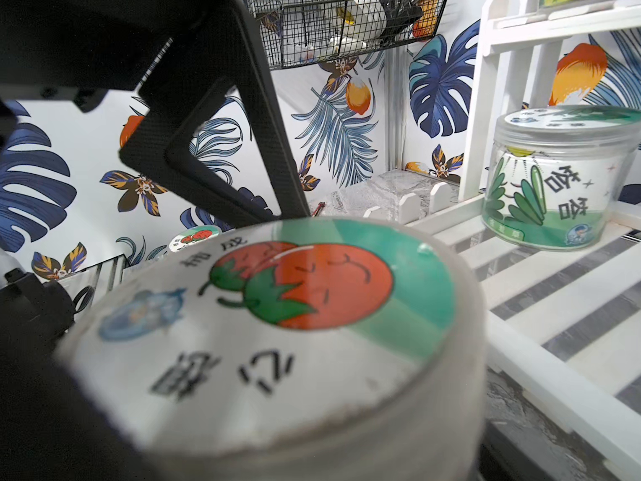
Point <359, 186> and the green leaf label seen at <554, 179> sit about 522 millimetres from each other.
The vector from point <410, 87> to point <329, 57> has a length of 297 millimetres.
In camera coordinates, the green leaf label seen at <554, 179> has a depth of 210 millimetres.
The camera is separated from point <410, 87> by 713 millimetres.
The vector from point <333, 173> to point <83, 198> has a length of 551 millimetres.
The vector from point <345, 113> to point <572, 230> has a length of 580 millimetres.
Looking at point <345, 113> and point <83, 198>, the one further back is point <345, 113>.
Point <333, 173> is at a depth of 758 millimetres.
